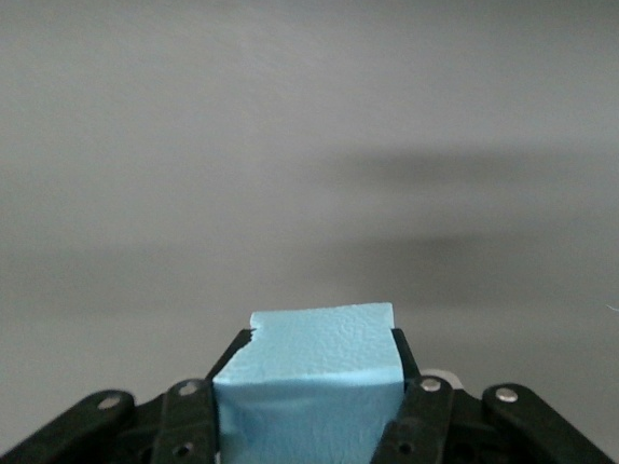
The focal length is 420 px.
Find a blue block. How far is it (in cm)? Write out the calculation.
Position in the image: (310, 394)
Endpoints: (216, 394), (402, 381)
Size in the image = √((402 - 216)² + (394 - 381)²) = 186 px
Actual size ≈ 5.5 cm
Distance from the camera = focal length · actual size / size in the image = 420 · 5.5 / 186 = 12.4 cm
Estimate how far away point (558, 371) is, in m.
0.421
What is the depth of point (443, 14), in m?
0.336
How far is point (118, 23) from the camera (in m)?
0.339
